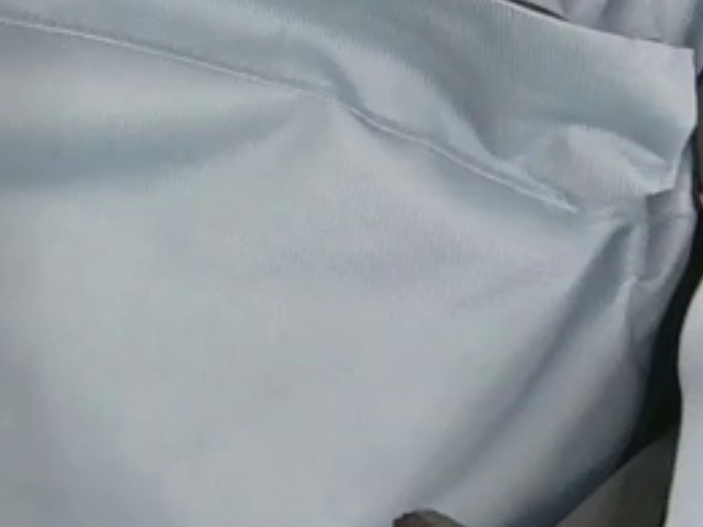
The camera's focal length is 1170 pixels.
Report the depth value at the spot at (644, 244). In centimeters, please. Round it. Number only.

37

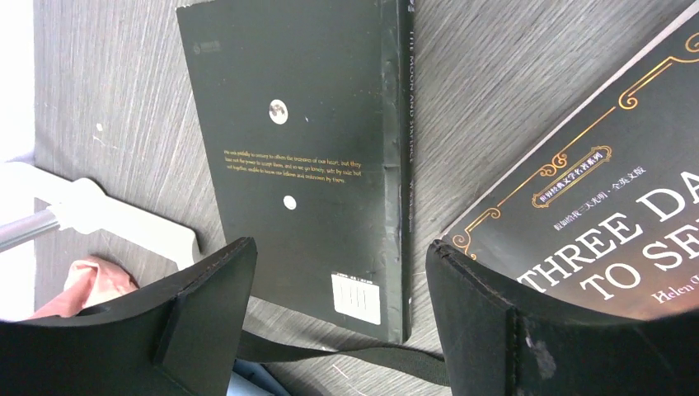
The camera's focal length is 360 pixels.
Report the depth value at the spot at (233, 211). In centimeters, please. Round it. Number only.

27

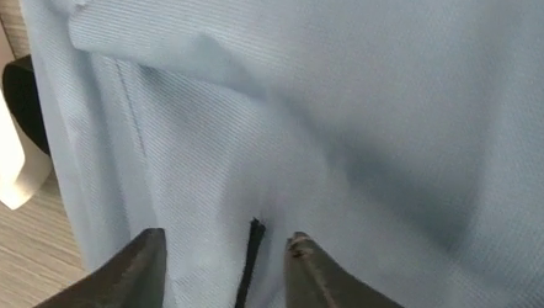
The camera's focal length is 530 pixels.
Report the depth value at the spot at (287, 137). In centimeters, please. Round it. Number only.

16

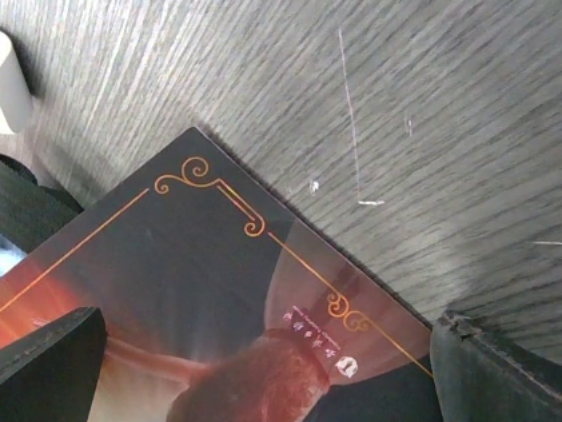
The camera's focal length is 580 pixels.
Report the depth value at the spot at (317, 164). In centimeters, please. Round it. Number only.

15

